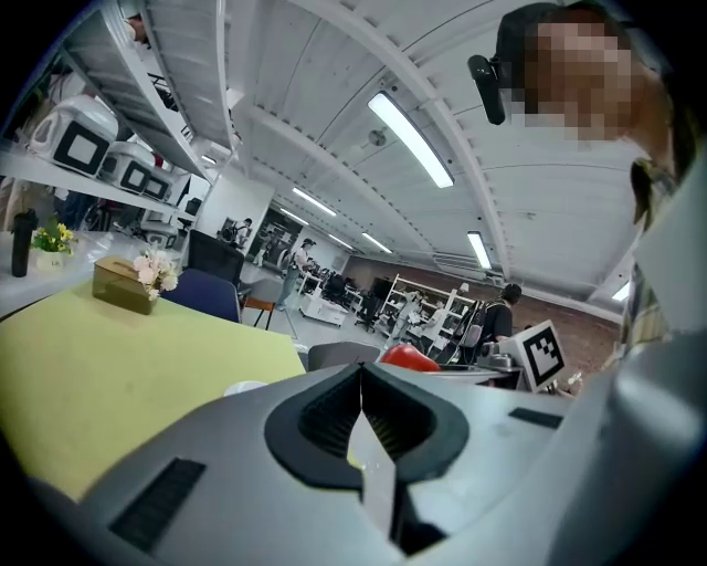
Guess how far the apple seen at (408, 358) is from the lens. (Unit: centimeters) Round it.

I'd say 17 centimeters.

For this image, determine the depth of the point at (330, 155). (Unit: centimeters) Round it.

It's about 246 centimeters away.

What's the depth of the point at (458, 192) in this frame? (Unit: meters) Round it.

Roughly 2.06 meters from the viewpoint.

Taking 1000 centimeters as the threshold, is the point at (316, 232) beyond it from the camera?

No

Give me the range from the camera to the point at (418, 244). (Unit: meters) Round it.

Somewhere near 4.04 meters.

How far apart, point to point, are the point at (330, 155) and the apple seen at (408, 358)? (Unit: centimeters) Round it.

It's about 325 centimeters.

